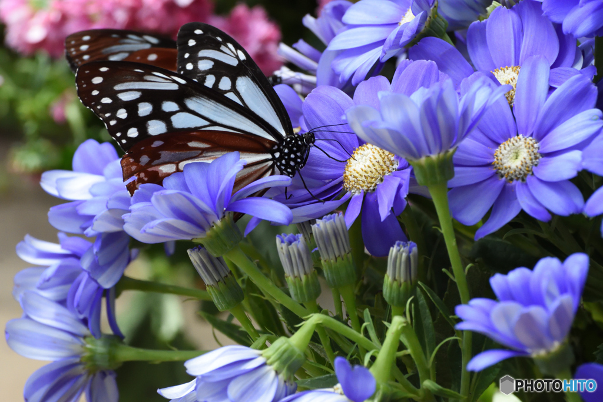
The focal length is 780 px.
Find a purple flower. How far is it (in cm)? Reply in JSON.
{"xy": [359, 163], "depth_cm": 21.3}
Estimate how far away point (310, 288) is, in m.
0.19
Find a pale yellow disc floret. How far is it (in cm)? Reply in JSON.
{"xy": [368, 169], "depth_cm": 20.9}
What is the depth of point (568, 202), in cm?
17.5
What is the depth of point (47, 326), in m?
0.22
